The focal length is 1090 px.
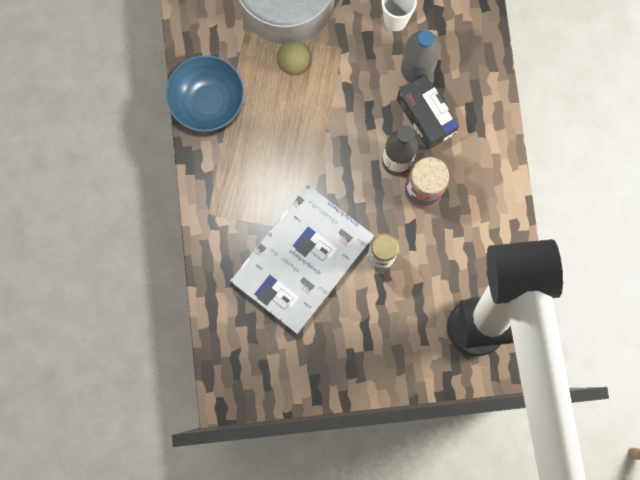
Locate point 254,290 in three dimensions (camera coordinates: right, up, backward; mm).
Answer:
(-127, -98, -2109)

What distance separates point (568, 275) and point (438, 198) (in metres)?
0.807

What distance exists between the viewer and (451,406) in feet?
5.851

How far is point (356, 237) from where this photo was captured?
212.3cm

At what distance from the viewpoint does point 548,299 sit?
156.1 centimetres

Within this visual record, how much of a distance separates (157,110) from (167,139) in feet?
0.269

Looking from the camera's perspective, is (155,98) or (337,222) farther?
(155,98)

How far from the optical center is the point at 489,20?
2209mm

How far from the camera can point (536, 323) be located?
1.553 metres

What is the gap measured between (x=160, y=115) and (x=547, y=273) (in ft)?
5.006

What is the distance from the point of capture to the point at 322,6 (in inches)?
86.99

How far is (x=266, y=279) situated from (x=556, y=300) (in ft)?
3.134

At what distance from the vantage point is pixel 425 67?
81.86 inches

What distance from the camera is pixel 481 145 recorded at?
7.128 ft

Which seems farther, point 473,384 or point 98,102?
point 98,102

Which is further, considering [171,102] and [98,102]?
[98,102]

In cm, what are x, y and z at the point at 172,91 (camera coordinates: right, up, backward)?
(-29.2, 29.4, -215.4)

